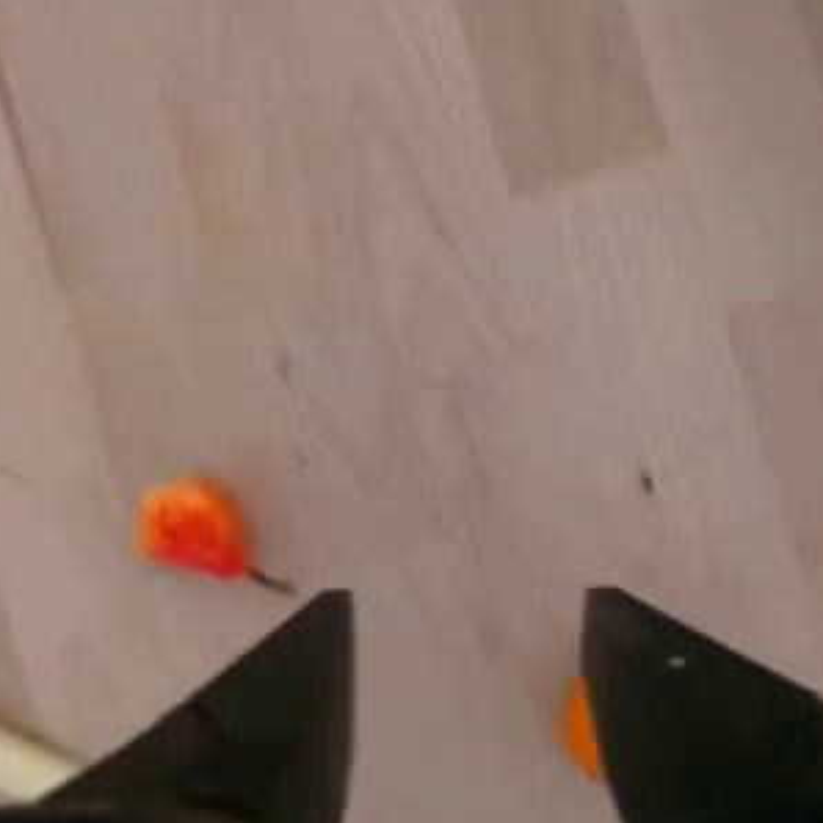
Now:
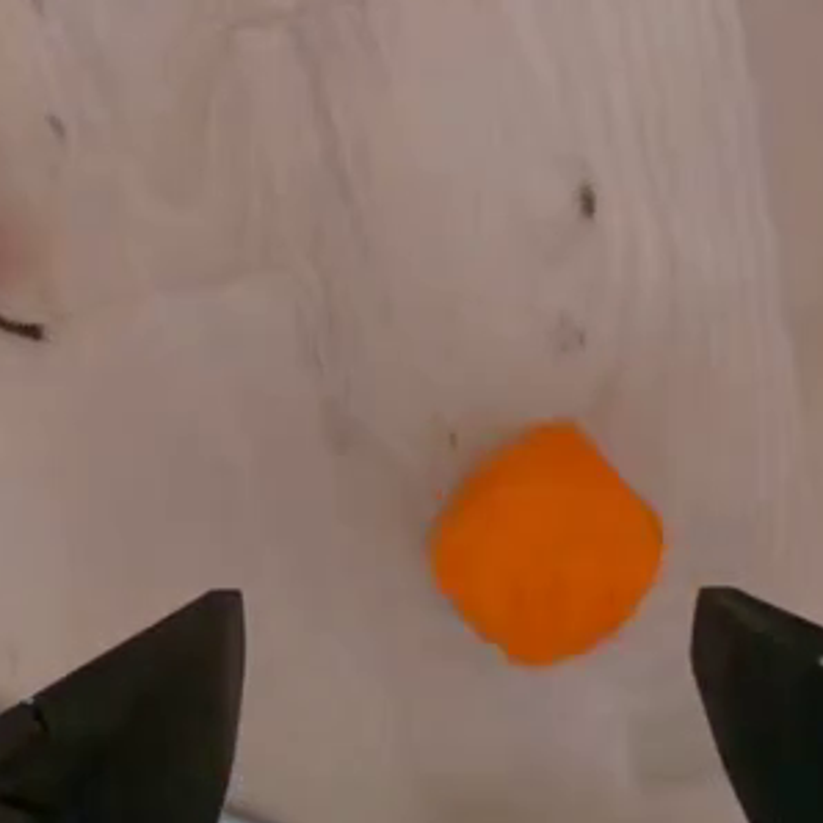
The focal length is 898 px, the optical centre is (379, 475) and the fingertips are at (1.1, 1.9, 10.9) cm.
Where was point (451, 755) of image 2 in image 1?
out of view
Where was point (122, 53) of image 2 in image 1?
[341, 409]
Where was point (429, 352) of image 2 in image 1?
[548, 583]
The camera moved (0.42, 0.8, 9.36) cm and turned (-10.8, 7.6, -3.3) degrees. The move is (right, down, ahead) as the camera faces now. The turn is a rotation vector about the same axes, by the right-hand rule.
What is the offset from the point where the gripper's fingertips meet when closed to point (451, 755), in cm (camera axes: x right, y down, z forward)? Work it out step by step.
Same point in image 1: out of view, so can't triangulate
Estimated depth ~ 19.3 cm
Right of the camera = (x - centre x) * depth / focal length = (451 - 379) * 19.3 / 898 = 1.5 cm
Down from the camera = (y - centre y) * depth / focal length = (755 - 475) * 19.3 / 898 = 6.0 cm
From the fingertips = (right, down, depth) - fingertips = (1.5, 6.0, 19.3) - (1.1, 1.9, 10.9) = (0.4, 4.1, 8.4) cm
Between the fingers? no
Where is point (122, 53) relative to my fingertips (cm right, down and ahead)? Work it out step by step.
Same point in image 1: (341, 409)
Lens distortion: small
With the camera's turn undone = (341, 409) rotated by (10.8, -7.6, 3.3) degrees = (226, 226)
Shift in y = 226 - 53 = 173 px
Pixels from centre = 226 - 475 = -249 px
Depth = (focal length * move down - pixels from centre * move ahead) / shift = (898 * 0.8 - (-249) * 9.36) / 173 = (718.4 - (-2330.64)) / 173 = 3049.04 / 173 = 17.6 cm
Right of the camera = (x - centre x) * depth / focal length = (122 - 379) * 17.6 / 898 = -5.0 cm
Down from the camera = (y - centre y) * depth / focal length = (53 - 475) * 17.6 / 898 = -8.3 cm
From the fingertips = (right, down, depth) - fingertips = (-5.0, -8.3, 17.6) - (1.1, 1.9, 10.9) = (-6.1, -10.2, 6.7) cm
Between the fingers? no
